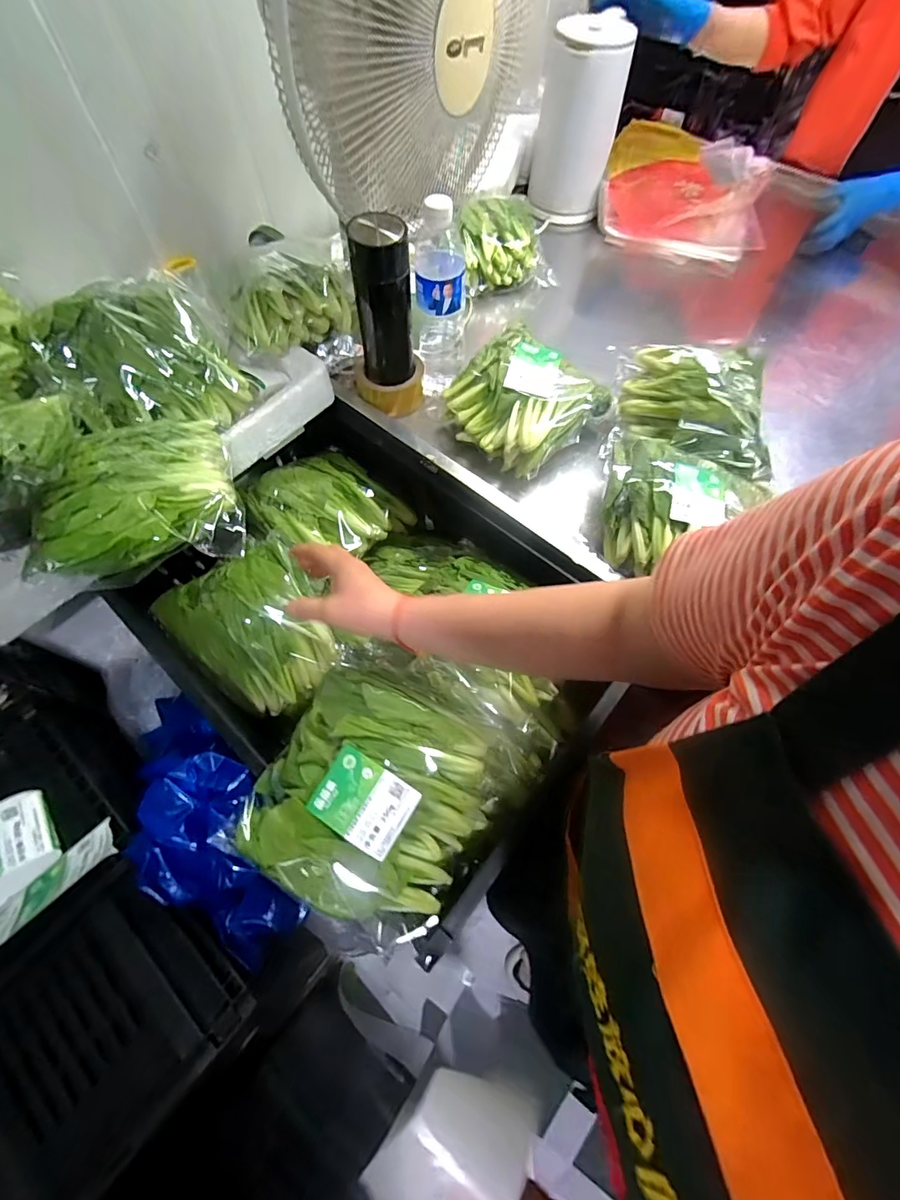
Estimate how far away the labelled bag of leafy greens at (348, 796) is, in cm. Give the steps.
Edges: (430, 701), (311, 911)
Actual size ≈ 21.8 cm
Size in the image = √((430 - 311)² + (911 - 701)²) = 241 px
Focal length ≈ 470 px
Depth = focal length · actual size / size in the image = 470 · 21.8 / 241 = 42.5 cm
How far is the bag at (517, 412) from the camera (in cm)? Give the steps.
Edges: (469, 360), (577, 442)
Actual size ≈ 18.2 cm
Size in the image = √((577 - 469)² + (442 - 360)²) = 136 px
Depth = focal length · actual size / size in the image = 470 · 18.2 / 136 = 62.9 cm
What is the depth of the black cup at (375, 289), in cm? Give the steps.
Edges: (373, 212), (397, 386)
Actual size ≈ 22.3 cm
Size in the image = √((397 - 373)² + (386 - 212)²) = 176 px
Depth = focal length · actual size / size in the image = 470 · 22.3 / 176 = 59.6 cm
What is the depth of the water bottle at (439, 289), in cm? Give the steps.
Edges: (441, 193), (439, 383)
Actual size ≈ 24.5 cm
Size in the image = √((441 - 439)² + (383 - 193)²) = 190 px
Depth = focal length · actual size / size in the image = 470 · 24.5 / 190 = 60.6 cm
